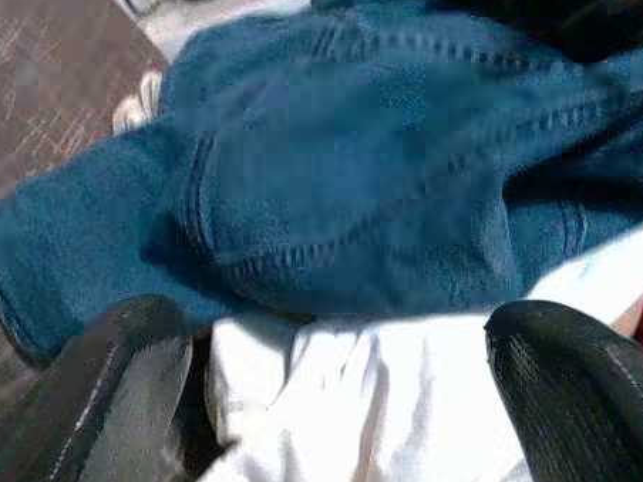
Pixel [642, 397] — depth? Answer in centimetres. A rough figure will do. 7 centimetres
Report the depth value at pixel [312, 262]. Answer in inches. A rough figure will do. 8 inches
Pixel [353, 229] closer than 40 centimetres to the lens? yes
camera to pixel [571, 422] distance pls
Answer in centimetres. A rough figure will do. 8 centimetres
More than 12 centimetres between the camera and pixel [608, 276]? yes
